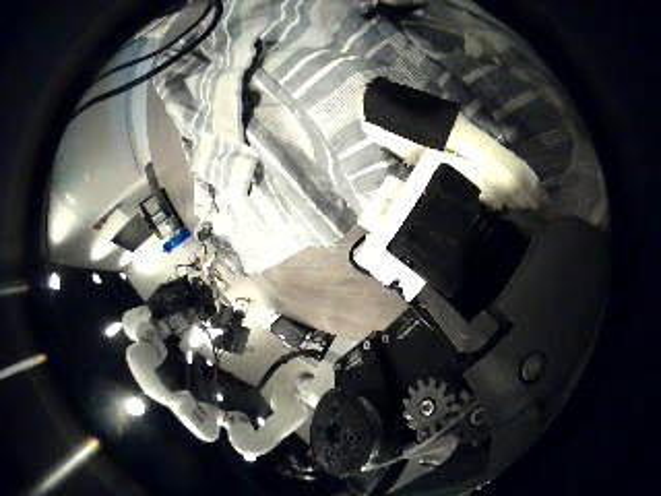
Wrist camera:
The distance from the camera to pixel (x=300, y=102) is 78 millimeters.
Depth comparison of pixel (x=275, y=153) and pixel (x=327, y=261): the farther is pixel (x=327, y=261).
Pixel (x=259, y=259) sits 288 millimeters from the camera.
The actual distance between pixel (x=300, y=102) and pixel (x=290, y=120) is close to 16 millimeters.
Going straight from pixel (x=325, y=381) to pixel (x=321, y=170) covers 580 millimeters.
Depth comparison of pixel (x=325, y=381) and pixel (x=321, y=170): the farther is pixel (x=325, y=381).
